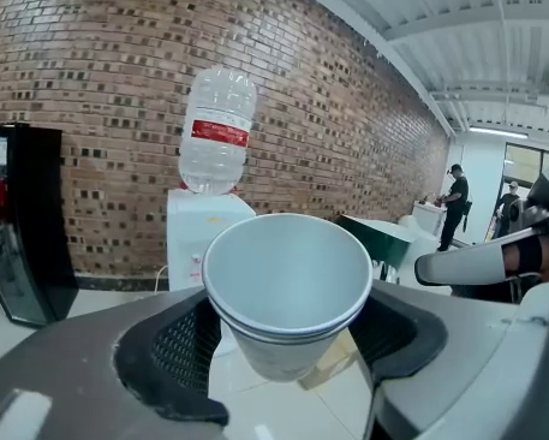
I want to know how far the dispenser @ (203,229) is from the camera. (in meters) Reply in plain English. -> Its depth is about 0.547 meters.
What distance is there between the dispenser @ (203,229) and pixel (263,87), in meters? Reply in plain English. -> Looks like 0.968 meters.
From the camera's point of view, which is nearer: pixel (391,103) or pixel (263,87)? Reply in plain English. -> The closer one is pixel (263,87).
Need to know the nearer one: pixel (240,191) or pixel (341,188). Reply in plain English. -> Pixel (240,191).
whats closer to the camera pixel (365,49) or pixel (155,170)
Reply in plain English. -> Looks like pixel (155,170).
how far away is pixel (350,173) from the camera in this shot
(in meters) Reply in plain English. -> 1.598 meters, roughly.
